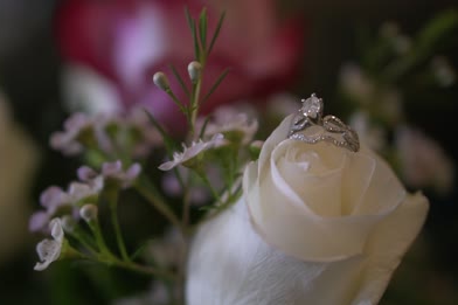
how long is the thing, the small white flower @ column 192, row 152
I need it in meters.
0.019m.
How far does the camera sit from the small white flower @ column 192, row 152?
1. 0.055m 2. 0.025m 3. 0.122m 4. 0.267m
4
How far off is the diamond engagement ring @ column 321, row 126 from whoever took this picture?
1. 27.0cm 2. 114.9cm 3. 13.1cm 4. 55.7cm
1
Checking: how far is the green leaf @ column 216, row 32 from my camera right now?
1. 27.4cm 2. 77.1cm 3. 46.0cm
1
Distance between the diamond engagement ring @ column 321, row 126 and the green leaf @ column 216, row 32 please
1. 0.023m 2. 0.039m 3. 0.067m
2
